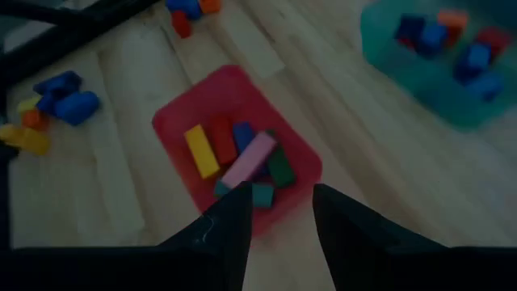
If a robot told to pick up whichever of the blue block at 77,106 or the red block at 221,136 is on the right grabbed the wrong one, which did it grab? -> The blue block.
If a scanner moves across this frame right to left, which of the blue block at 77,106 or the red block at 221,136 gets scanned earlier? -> The red block.
